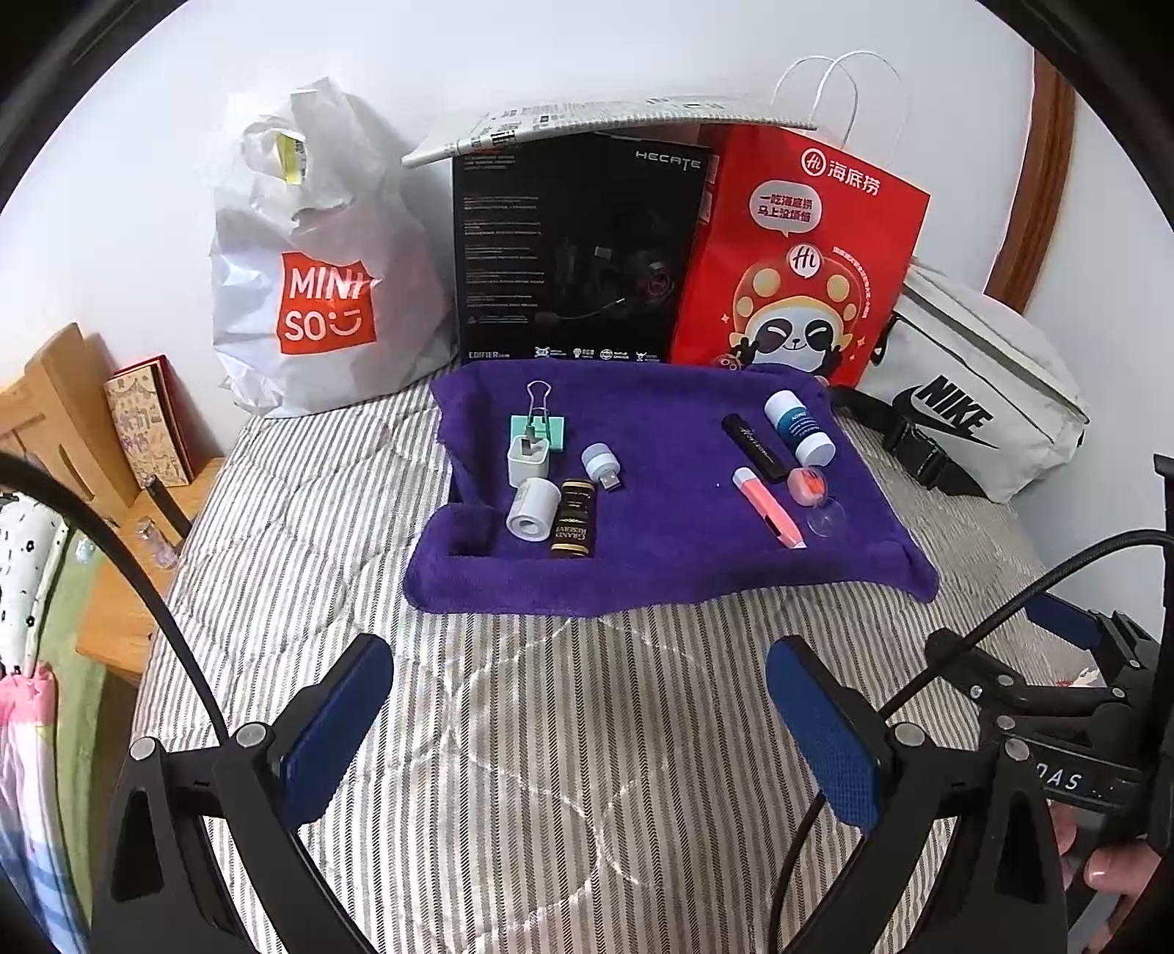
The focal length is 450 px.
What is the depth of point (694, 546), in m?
0.303
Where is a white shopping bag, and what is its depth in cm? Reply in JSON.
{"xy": [328, 296], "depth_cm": 27.2}
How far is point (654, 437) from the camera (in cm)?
37.1
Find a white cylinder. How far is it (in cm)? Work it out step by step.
Location: (536, 501)
Edge pixels: (523, 539), (543, 479)
Apparent span = √((543 - 523)² + (539 - 479)²) = 63 px
True span ≈ 4.2 cm
Depth = focal length · true span / apparent span = 450 · 4.2 / 63 = 30.0 cm
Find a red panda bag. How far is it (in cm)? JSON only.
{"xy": [805, 240], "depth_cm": 31.9}
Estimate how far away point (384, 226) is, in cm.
25.5
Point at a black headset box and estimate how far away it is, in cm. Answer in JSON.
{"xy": [572, 230], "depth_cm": 32.7}
